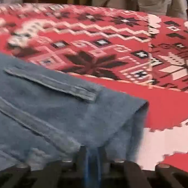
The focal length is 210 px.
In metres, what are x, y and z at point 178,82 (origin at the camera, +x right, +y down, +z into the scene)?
(0.119, -0.017, 0.271)

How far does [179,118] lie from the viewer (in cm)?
22.2

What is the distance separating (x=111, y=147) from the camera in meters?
0.175

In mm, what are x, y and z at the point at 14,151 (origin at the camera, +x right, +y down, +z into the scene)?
(-64, 46, 152)

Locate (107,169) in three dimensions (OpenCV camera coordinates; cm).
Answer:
(0.6, 3.6, 9.3)

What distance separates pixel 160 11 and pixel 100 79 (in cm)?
88.0

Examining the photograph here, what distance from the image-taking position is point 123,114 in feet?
0.622

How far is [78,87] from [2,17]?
386mm

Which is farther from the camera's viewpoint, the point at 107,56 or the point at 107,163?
the point at 107,56

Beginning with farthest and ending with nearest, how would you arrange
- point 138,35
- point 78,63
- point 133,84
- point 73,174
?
point 138,35 → point 78,63 → point 133,84 → point 73,174

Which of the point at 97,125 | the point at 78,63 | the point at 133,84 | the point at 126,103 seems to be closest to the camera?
the point at 97,125

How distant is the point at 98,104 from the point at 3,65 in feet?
0.453

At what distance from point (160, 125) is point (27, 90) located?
14.8 cm

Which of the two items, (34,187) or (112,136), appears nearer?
(34,187)

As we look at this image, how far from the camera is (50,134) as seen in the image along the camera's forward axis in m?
0.166

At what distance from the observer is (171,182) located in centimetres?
6.9

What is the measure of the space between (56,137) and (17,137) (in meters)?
0.034

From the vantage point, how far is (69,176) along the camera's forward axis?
0.279 ft

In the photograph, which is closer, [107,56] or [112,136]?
[112,136]

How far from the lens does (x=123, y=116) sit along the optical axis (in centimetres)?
18.9

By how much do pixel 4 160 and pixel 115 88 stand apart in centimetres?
16.3

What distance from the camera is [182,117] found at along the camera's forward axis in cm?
22.3

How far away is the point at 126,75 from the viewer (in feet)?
0.927
